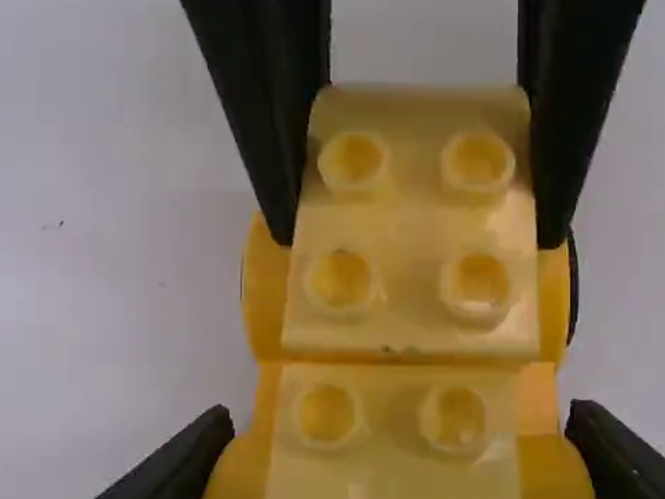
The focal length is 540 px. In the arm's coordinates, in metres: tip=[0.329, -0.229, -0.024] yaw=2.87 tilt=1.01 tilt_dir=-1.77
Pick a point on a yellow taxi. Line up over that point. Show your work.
Yellow taxi: pixel (395, 452)
Spot straight below the gripper: (403, 433)
Gap right in the image ≈ 0.002 m
Gap up in the image ≈ -0.009 m
Image right, in the arm's axes = (cos(yaw), sin(yaw)) = (cos(2.87), sin(2.87)) = (-0.963, 0.268)
Image up, in the arm's axes = (-sin(yaw), cos(yaw)) = (-0.268, -0.963)
Move = gap right × image right + gap up × image up = 0.002 × (-0.963, 0.268) + (-0.009) × (-0.268, -0.963) = (0.000, 0.009) m
Target = tip + move = (0.329, -0.229) + (0.000, 0.009) = (0.329, -0.220) m
Distance to move = √(0.000² + 0.009²) = 0.009 m
Lined up before moving (within 0.02 m)? 0.009 < 0.02, so yes
